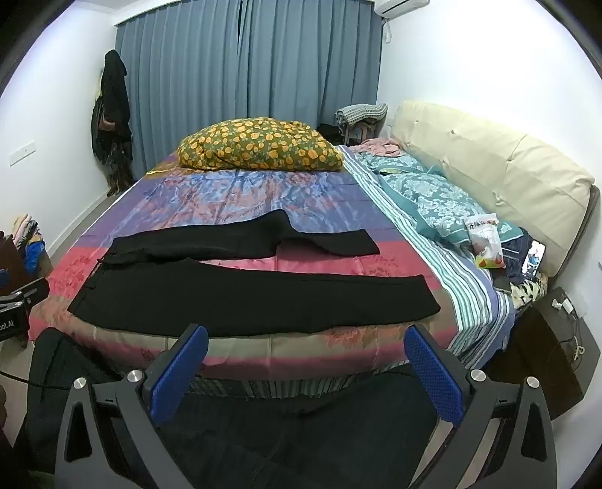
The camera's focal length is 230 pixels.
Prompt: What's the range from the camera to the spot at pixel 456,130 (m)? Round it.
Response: ~0.90 m

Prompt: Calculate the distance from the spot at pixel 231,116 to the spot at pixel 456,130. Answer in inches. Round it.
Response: ~80 in

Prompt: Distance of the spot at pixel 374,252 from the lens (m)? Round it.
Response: ~0.63 m

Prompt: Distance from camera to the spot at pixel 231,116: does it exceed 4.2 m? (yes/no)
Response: no

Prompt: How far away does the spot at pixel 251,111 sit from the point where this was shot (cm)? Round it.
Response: ~198 cm

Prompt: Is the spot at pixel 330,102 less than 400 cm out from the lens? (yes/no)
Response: yes

